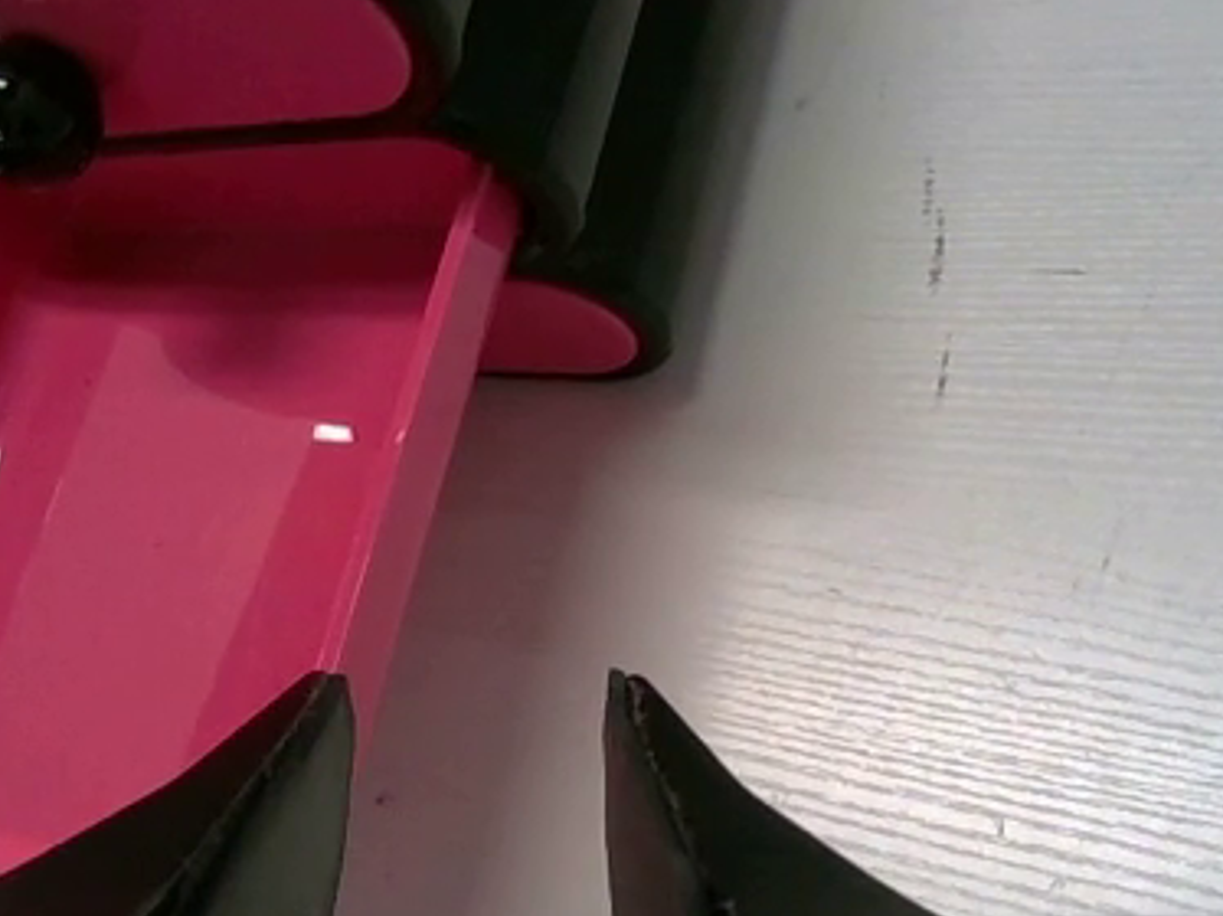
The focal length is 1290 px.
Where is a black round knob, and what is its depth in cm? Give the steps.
Pixel: (24, 99)
Endpoints: (26, 40), (26, 178)
Span in the image = 178 − 40 = 138 px
Real span ≈ 2.8 cm
Distance = focal length × real span / span in the image = 1290 × 2.8 / 138 = 26.2 cm
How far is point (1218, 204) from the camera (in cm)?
30.7
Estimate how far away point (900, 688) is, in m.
0.301
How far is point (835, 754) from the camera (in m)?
0.302
